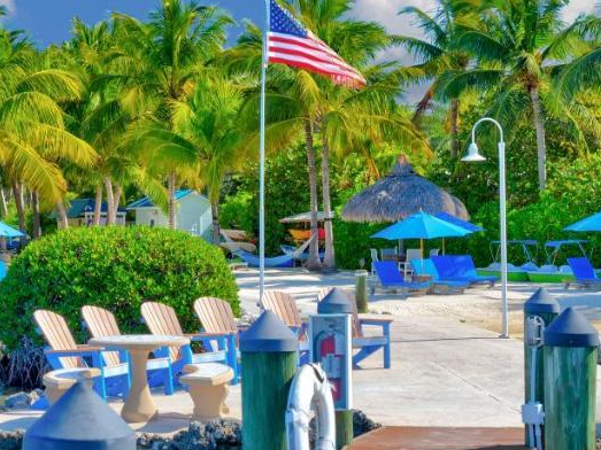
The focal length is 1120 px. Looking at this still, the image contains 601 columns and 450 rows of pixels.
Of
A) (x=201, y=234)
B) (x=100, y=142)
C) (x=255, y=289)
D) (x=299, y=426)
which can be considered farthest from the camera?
(x=201, y=234)

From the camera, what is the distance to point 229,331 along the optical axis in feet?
38.2

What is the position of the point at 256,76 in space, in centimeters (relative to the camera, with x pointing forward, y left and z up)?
(3392, 133, 452)

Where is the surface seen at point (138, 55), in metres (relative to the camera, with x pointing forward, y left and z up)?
(36.85, 5.35, 5.60)

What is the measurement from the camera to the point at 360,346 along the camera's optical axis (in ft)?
39.7

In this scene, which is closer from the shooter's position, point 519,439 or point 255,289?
point 519,439

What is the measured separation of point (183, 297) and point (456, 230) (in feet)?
45.7

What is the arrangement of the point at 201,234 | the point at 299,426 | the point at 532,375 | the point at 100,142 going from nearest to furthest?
1. the point at 299,426
2. the point at 532,375
3. the point at 100,142
4. the point at 201,234

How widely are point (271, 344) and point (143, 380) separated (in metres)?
4.49

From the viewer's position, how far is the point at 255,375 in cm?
502

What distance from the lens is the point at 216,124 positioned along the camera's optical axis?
34.0 meters

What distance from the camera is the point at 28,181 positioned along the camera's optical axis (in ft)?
100.0

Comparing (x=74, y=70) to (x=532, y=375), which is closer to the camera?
(x=532, y=375)

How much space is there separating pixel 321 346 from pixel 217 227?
31.2 m

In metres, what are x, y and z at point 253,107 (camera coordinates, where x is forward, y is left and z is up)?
(31.20, 1.32, 3.29)

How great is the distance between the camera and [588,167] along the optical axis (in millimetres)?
30659

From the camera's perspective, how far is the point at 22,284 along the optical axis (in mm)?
13052

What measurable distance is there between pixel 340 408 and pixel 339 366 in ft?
0.92

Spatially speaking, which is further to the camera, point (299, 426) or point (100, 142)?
point (100, 142)

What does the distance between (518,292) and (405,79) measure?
401 inches

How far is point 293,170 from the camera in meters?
40.4

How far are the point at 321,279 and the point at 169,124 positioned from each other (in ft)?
28.4

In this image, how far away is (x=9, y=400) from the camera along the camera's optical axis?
10213mm
